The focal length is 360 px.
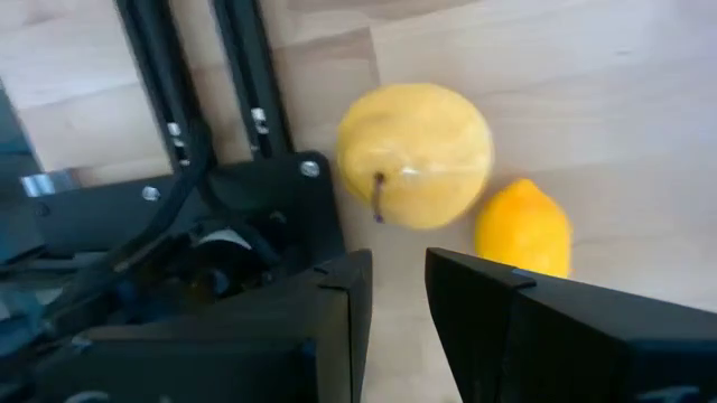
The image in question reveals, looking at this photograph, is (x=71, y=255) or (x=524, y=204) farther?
(x=71, y=255)

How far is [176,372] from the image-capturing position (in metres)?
0.038

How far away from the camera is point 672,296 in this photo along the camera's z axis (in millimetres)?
215

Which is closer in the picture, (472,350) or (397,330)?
(472,350)

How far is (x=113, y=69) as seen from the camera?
22.8 centimetres

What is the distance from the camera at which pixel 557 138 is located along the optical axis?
7.81 inches

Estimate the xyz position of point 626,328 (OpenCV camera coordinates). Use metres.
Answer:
(0.032, 0.015, 0.043)

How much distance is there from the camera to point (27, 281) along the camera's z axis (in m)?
0.238

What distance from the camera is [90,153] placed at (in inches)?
9.82

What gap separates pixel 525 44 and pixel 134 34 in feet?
0.722

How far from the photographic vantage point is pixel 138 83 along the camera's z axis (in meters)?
0.228

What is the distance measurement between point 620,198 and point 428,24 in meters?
0.145

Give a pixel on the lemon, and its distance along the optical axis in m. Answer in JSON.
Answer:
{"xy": [523, 228], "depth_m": 0.177}

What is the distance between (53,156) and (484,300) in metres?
0.310

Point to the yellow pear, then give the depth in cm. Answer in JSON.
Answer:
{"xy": [417, 156], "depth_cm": 15.0}

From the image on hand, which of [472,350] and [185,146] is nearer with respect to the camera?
[472,350]

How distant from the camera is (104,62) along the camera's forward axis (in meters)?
0.227

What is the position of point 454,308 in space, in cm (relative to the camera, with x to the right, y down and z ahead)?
(2.2, 2.4, 8.5)

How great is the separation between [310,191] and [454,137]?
88mm
